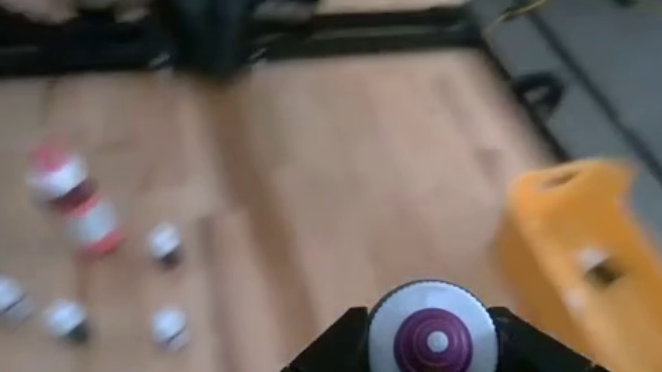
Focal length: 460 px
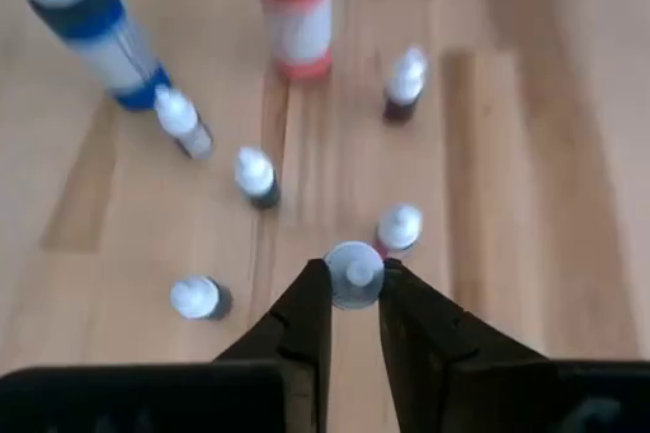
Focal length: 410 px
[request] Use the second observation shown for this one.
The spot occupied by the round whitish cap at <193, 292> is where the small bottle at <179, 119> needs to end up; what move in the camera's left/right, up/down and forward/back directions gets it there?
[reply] right by 1.6 cm, down by 7.6 cm, back by 3.2 cm
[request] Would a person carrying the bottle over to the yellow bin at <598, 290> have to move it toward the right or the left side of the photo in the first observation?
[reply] right
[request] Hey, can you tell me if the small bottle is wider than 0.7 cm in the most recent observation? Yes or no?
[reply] yes
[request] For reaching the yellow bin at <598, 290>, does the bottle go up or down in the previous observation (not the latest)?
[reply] down
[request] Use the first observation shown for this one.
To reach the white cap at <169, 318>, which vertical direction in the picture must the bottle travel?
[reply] down
